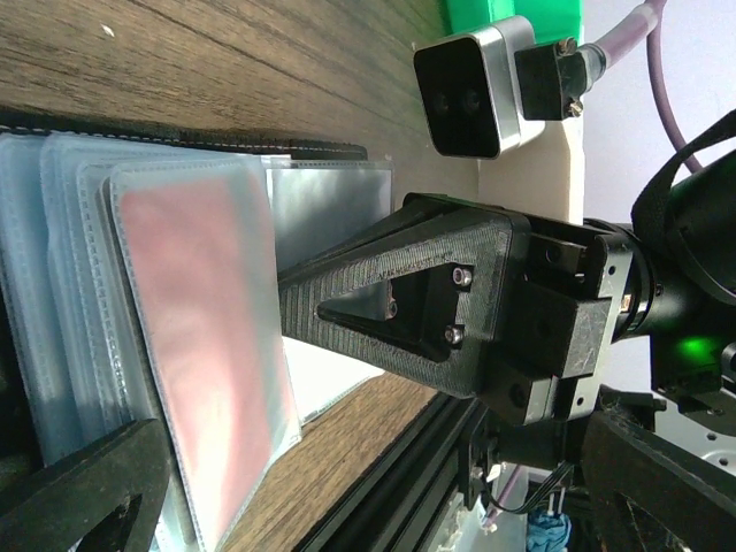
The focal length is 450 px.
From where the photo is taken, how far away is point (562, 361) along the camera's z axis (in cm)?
14.0

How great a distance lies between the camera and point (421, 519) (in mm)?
296

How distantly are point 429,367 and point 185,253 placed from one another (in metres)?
0.087

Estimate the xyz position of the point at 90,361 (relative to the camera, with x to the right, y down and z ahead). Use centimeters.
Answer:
(-5.4, 1.6, 8.6)

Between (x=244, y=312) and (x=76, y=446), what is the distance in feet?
0.157

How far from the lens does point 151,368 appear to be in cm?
9.1

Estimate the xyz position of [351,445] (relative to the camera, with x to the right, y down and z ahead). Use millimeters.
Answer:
(-10, 78, 213)

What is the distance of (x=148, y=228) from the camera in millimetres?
91

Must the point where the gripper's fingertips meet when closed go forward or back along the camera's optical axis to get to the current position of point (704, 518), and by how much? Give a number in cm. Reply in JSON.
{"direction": "back", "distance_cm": 3.4}

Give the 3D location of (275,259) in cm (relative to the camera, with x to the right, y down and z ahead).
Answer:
(-2.9, -0.6, 13.6)

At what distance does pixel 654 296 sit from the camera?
0.623 ft

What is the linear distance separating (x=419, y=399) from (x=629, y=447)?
8.66 inches

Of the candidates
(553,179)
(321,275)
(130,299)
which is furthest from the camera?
(553,179)

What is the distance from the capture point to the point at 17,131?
0.284 feet

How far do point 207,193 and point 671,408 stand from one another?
39.4cm

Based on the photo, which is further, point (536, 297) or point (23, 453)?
point (536, 297)

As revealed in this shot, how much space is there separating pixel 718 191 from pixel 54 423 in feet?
0.692

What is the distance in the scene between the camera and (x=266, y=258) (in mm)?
131

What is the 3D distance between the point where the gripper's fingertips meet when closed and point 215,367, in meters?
0.043

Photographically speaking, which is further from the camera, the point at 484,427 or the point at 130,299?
the point at 484,427

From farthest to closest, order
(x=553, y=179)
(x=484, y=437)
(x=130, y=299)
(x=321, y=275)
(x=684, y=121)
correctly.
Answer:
(x=684, y=121) → (x=484, y=437) → (x=553, y=179) → (x=321, y=275) → (x=130, y=299)

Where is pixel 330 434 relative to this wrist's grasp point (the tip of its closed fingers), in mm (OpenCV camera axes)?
(-19, 32, 100)

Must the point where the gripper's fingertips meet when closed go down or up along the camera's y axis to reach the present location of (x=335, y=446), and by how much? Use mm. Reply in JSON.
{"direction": "down", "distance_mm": 39}

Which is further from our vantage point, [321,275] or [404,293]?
[404,293]

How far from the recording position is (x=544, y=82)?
140 millimetres

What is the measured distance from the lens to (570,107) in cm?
13.9
